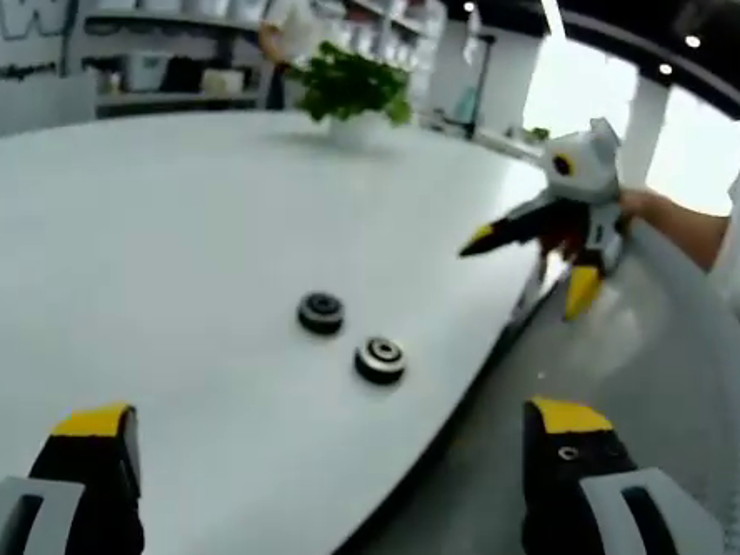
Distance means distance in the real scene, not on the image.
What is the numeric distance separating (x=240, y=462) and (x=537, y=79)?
5645mm

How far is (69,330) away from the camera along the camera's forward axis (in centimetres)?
21.5

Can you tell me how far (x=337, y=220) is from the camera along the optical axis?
0.53 m

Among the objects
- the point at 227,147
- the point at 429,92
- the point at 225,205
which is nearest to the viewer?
the point at 225,205

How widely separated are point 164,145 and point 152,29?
2.07 metres

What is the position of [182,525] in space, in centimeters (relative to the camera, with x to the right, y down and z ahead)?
(-9.6, 14.4, 14.1)

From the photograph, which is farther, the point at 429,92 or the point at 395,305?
the point at 429,92

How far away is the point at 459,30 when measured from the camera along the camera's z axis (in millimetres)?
4259

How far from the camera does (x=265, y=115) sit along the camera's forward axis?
124.8 cm

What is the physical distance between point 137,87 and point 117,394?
2.36 metres

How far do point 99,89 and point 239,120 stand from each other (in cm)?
131.1

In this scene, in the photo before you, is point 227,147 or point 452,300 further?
point 227,147

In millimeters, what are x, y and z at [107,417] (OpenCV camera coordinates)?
(-73, 43, 75)

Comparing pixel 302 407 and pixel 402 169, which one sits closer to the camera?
pixel 302 407

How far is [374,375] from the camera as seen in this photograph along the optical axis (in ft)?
0.90

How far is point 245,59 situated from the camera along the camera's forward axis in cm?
246.9

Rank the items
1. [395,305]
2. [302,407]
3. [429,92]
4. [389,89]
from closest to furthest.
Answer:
[302,407] < [395,305] < [389,89] < [429,92]

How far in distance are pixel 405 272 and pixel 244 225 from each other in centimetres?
22.1

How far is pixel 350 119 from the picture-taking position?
2.959ft

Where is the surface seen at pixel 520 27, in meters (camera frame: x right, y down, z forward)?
(2.467, -3.658, 4.035)

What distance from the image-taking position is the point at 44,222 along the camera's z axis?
1.043ft

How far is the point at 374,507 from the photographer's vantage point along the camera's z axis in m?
0.19

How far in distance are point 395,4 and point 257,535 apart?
4.07 m
